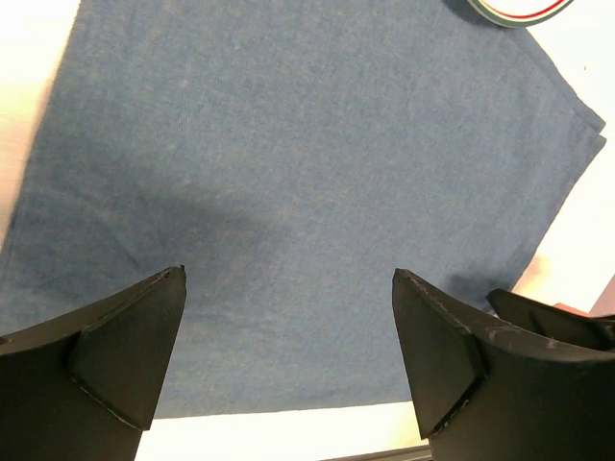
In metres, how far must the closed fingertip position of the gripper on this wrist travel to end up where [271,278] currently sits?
0.127

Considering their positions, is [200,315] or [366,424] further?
[366,424]

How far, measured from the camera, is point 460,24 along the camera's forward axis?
26.2cm

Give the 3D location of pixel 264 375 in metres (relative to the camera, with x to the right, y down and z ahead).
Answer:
(-0.029, 0.117, 0.312)

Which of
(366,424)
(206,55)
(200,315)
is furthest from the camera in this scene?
(366,424)

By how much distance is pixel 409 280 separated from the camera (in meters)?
0.126

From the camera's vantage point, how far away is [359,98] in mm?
248

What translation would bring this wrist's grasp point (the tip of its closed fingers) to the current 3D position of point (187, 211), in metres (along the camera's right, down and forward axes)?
(-0.062, -0.030, 0.076)

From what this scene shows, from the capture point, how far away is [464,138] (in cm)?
30.8

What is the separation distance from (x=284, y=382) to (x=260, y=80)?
0.807 ft

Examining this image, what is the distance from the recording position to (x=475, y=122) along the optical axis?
1.005 feet

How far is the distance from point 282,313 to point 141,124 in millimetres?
169

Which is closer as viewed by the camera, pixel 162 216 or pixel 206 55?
pixel 206 55

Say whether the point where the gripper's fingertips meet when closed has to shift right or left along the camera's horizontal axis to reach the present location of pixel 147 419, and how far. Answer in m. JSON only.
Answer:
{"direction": "left", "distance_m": 0.042}

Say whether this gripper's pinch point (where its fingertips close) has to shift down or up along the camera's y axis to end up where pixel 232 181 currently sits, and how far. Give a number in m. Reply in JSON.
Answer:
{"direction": "up", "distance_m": 0.049}

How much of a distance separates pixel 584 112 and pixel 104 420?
47.5 cm

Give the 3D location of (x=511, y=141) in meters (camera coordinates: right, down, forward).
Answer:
(0.192, -0.084, 0.339)

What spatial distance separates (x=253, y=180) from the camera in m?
0.236

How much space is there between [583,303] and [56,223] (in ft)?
2.322

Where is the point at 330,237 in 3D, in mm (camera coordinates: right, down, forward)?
(23, 3, 285)

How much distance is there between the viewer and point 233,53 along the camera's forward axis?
0.201 meters

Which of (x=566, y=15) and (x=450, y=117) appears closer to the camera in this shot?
(x=450, y=117)

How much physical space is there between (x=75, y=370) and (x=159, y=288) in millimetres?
47

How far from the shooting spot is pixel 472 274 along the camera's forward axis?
39.8 cm

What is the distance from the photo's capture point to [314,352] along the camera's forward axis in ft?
1.083

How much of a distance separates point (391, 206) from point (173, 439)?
254 mm

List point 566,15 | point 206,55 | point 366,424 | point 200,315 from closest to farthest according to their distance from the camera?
point 206,55
point 200,315
point 566,15
point 366,424
